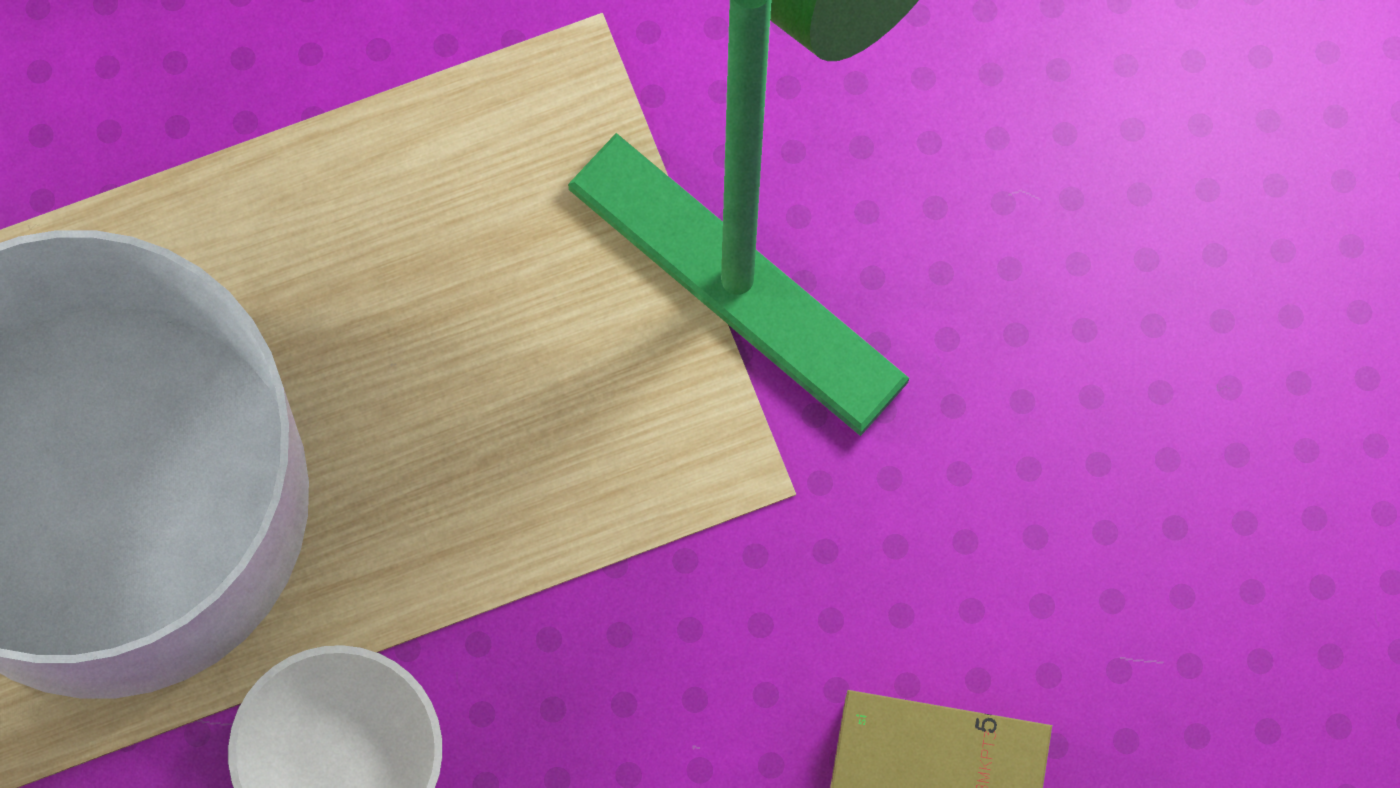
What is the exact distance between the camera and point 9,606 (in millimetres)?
1393

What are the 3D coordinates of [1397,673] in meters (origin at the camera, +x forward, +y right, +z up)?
(1.394, 0.281, -0.113)

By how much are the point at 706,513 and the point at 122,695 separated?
0.806 ft

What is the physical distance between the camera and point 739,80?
1.170 m

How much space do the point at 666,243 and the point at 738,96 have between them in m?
0.243

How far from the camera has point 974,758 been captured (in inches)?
53.37

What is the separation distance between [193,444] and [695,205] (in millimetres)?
228

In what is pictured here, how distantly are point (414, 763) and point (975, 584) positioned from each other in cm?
23.7

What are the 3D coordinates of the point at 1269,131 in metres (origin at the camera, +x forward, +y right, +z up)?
(1.452, 0.239, 0.110)

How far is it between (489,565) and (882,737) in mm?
176

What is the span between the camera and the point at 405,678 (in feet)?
4.478

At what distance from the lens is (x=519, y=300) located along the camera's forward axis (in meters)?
1.430

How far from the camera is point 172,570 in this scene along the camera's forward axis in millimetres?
1397

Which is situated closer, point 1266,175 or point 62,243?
point 62,243

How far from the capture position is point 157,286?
4.539 ft

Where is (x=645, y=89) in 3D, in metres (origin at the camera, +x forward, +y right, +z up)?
(1.456, -0.023, 0.128)

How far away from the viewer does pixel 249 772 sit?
1.365 metres

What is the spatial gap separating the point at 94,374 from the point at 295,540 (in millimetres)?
115

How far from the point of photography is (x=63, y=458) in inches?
55.45
